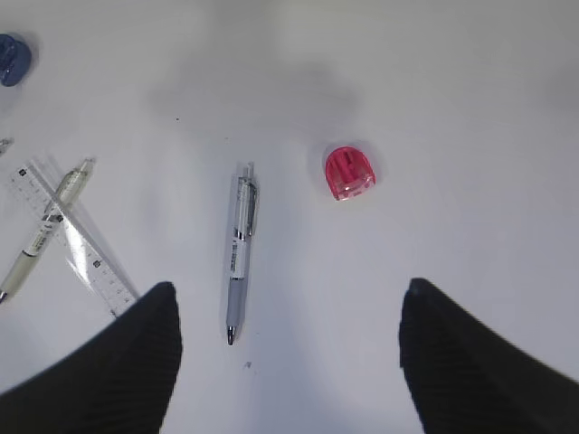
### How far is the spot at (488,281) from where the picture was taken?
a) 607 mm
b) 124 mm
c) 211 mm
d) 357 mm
d

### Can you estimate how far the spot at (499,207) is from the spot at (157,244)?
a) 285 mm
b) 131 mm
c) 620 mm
a

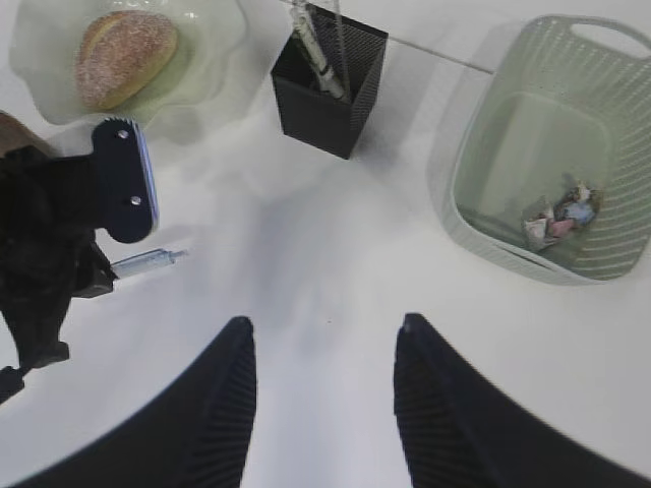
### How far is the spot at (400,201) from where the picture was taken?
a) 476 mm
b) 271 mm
a

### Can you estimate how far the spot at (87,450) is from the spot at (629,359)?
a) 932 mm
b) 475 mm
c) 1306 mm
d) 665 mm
b

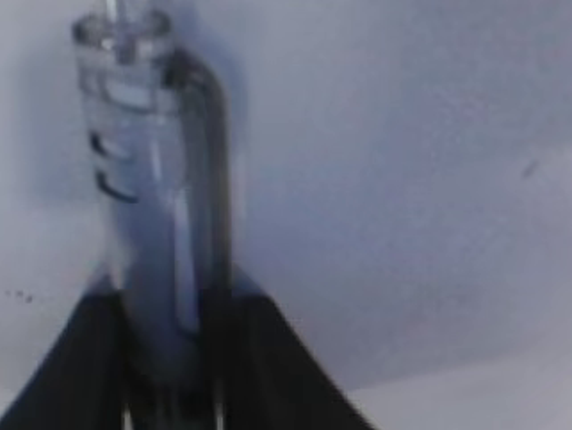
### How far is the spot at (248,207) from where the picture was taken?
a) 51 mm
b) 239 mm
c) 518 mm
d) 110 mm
d

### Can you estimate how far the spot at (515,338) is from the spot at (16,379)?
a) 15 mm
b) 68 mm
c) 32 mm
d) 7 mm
b

